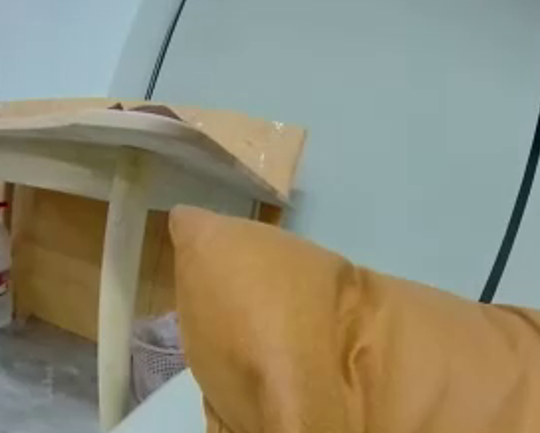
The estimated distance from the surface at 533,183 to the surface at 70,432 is 191.6 centimetres.
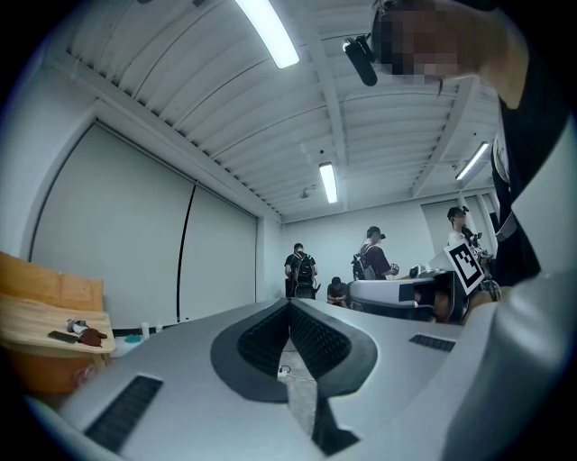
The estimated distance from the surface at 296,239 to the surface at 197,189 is 275.7 centimetres.
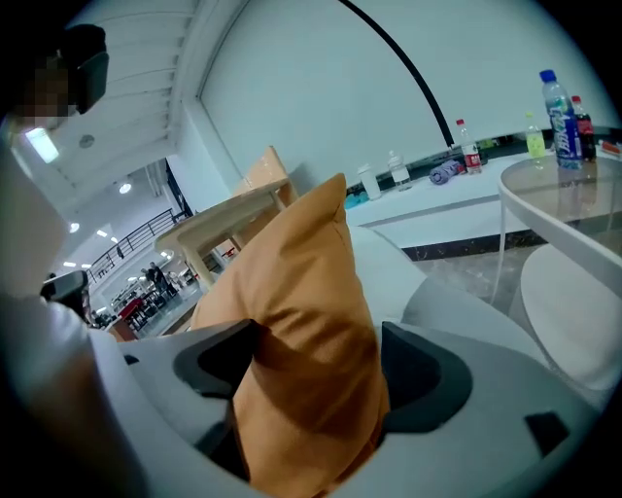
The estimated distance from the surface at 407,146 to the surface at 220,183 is 179.1 centimetres.
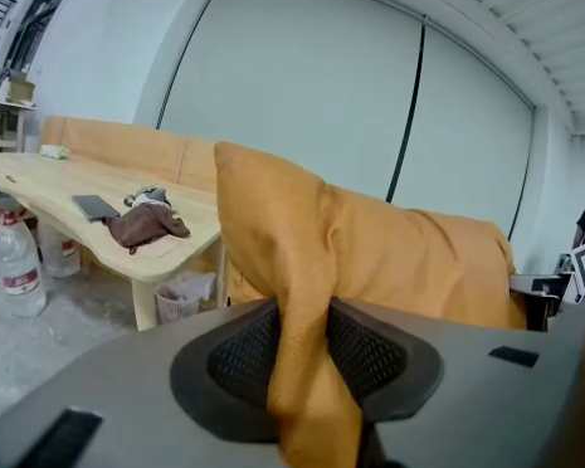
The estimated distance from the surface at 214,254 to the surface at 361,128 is 119.8 centimetres.
